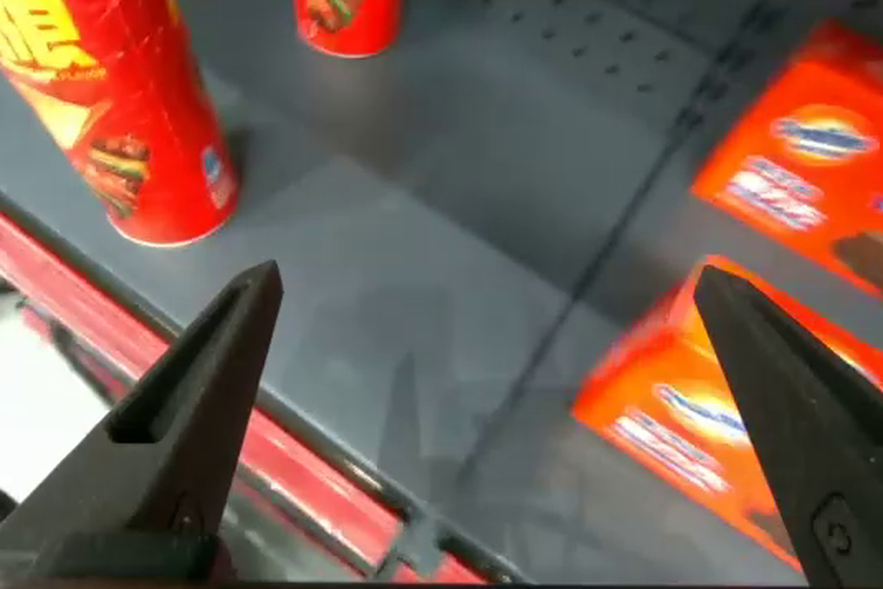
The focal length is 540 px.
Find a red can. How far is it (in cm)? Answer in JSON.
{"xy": [95, 58], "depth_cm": 18.5}
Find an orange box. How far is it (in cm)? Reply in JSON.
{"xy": [844, 167], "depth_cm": 28.8}
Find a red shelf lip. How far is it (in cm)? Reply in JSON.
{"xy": [278, 457], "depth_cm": 25.8}
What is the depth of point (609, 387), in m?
0.236
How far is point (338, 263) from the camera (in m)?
0.292
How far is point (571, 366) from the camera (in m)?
0.287
